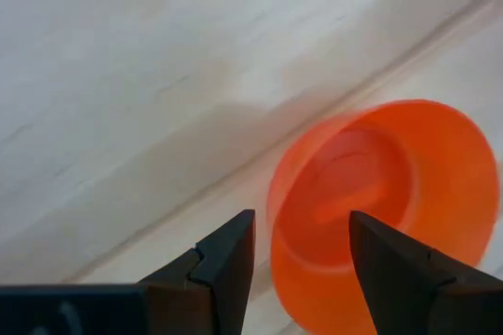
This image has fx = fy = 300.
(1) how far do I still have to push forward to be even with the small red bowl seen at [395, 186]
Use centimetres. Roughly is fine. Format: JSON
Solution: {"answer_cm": 6}
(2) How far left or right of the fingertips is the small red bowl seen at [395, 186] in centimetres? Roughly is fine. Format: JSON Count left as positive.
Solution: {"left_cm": -6}
